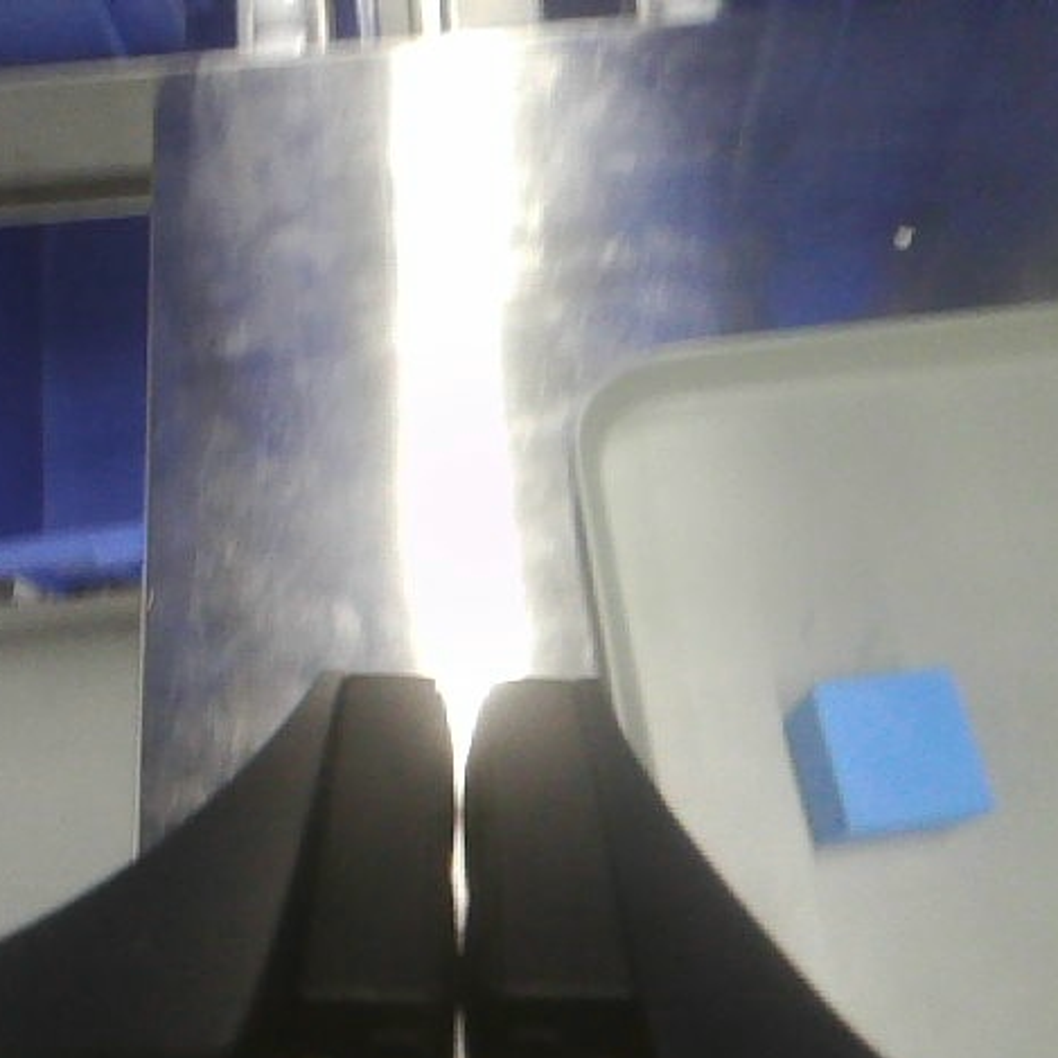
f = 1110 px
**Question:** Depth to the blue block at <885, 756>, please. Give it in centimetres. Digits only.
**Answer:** 27.0

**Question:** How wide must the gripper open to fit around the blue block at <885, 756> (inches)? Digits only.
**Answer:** 1.7

